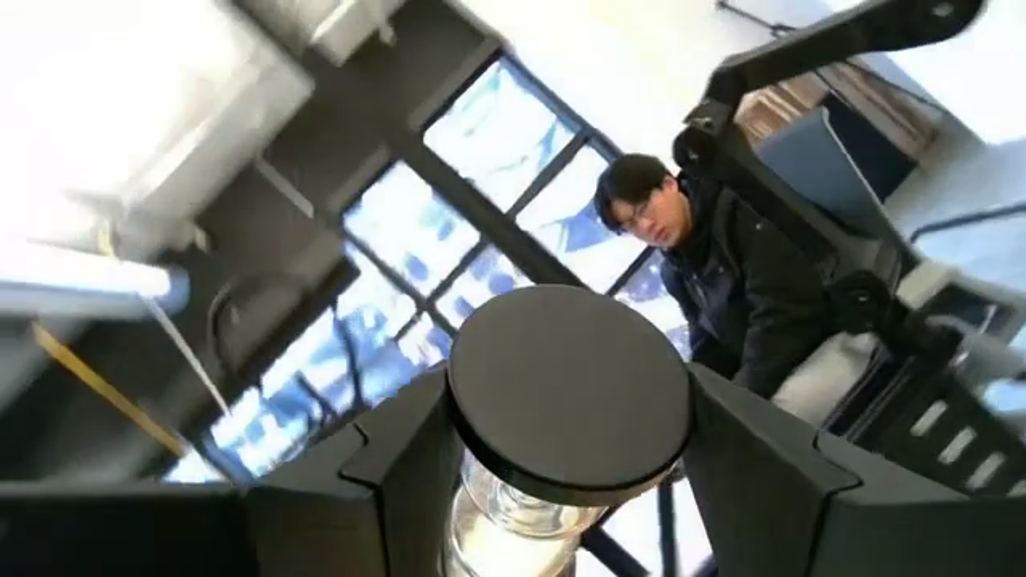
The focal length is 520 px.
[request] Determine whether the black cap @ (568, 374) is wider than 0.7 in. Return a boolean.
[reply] true
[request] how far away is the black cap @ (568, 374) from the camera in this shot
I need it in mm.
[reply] roughly 95 mm
